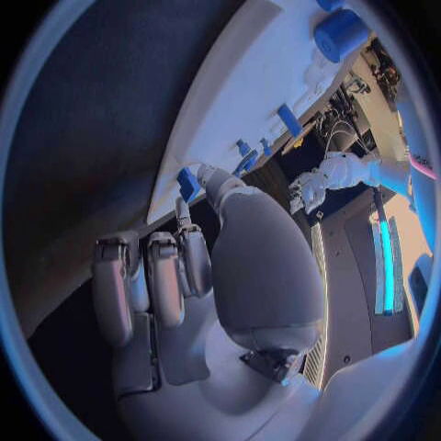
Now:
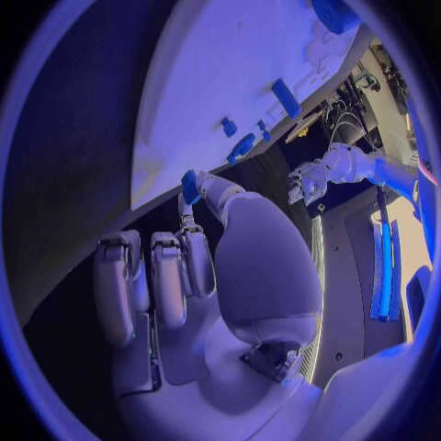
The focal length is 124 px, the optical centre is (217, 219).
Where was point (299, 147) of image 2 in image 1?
[295, 158]
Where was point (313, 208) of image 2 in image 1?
[313, 215]
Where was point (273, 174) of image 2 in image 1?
[271, 186]
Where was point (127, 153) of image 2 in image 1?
[154, 169]
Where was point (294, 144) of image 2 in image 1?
[290, 155]
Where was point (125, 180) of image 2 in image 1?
[147, 195]
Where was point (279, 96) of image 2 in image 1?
[283, 118]
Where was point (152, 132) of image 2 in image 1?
[186, 152]
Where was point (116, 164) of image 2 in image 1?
[142, 179]
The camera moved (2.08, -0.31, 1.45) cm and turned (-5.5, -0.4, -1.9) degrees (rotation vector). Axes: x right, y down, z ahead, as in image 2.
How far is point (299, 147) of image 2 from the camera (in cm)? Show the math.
In image 1: (295, 158)
Lens distortion: too large to triangulate
Estimated depth ≈ 186.4 cm
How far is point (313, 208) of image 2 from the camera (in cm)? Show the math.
In image 1: (313, 215)
Lens distortion: too large to triangulate
Estimated depth ≈ 218.0 cm
